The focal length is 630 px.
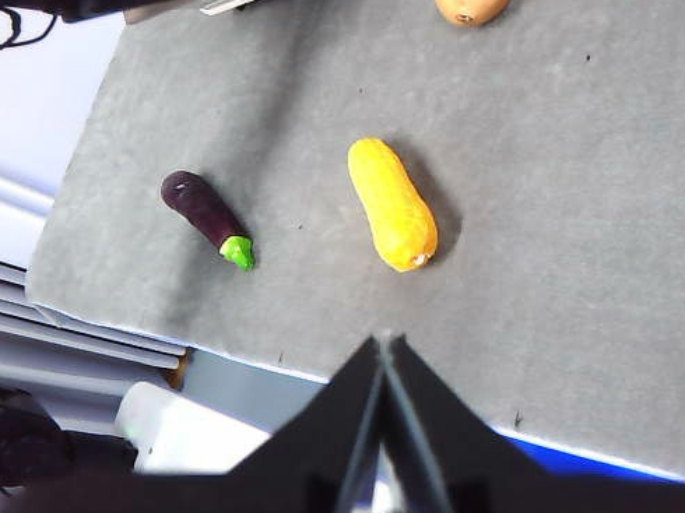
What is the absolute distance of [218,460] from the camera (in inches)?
21.38

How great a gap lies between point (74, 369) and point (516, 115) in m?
1.581

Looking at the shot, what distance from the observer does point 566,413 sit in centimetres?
36.6

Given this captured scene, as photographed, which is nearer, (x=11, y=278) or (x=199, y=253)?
(x=199, y=253)

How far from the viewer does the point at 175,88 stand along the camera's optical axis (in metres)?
0.815

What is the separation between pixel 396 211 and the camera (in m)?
0.454

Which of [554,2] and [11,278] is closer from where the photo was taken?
[554,2]

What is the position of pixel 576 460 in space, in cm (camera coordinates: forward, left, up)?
(36.3, -13.6, -11.8)

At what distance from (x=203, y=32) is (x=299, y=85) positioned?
0.806 feet

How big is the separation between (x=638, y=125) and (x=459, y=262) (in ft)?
0.491

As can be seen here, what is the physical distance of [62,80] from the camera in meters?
1.411

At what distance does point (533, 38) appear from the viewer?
1.525 ft

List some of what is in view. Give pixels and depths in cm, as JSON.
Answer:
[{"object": "small purple eggplant", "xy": [207, 215], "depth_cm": 62.2}]

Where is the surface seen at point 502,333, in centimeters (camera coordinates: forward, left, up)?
(41.0, -10.5, -5.1)

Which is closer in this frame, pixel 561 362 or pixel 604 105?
pixel 561 362

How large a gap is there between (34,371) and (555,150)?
5.170 ft

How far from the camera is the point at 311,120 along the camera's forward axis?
614 millimetres

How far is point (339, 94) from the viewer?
0.598 m
